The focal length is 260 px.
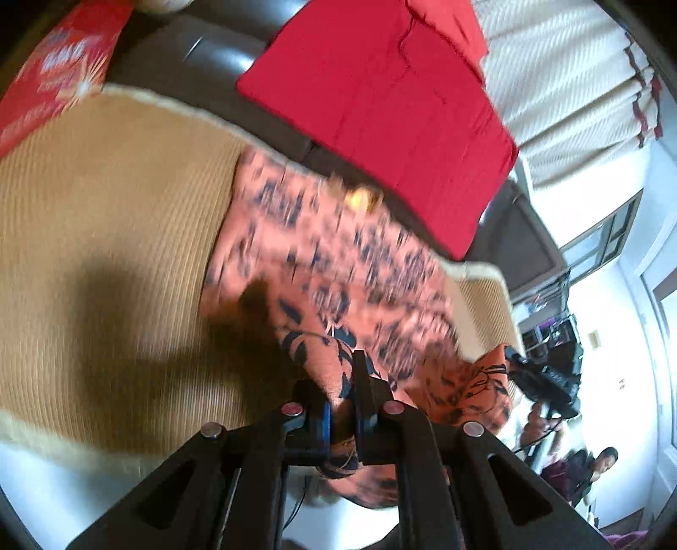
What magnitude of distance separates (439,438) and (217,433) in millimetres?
69

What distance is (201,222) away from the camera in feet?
0.717

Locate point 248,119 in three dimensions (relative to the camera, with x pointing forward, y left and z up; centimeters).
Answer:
(41.5, 17.5, 33.7)

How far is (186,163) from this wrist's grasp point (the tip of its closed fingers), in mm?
266

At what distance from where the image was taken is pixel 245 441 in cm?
6.6

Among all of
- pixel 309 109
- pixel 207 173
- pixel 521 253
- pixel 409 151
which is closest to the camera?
pixel 207 173

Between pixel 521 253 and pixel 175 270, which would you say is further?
pixel 521 253

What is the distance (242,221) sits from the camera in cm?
25.0

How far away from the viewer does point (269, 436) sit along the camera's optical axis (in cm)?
6.6

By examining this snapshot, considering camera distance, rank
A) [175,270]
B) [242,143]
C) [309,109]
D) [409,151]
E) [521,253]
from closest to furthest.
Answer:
[175,270], [242,143], [309,109], [409,151], [521,253]

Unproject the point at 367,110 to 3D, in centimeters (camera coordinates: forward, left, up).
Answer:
(49.8, -7.0, 41.7)

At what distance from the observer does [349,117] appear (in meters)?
0.493

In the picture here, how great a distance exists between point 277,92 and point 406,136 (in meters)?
0.343

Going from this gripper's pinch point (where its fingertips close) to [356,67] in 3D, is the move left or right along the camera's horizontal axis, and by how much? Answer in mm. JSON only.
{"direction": "right", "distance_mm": 44}

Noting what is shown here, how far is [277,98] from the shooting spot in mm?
404

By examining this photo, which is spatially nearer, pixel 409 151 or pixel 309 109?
pixel 309 109

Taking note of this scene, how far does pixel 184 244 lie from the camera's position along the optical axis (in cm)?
19.8

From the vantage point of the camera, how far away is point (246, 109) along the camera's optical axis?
1.306 feet

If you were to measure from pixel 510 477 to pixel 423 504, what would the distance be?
29mm

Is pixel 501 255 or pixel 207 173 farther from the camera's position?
pixel 501 255

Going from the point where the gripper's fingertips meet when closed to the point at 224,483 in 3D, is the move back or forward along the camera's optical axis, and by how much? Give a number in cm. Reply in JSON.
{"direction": "back", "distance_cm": 7.6}

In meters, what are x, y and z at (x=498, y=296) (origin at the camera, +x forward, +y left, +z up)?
(0.863, -0.617, -0.021)

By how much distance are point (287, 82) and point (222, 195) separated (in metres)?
0.341

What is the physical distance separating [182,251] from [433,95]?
718 millimetres

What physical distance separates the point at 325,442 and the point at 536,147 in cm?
151.9

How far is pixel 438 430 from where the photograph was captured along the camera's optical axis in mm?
72

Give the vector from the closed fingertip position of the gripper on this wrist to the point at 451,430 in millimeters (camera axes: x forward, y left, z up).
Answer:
(-59, -38, -11)
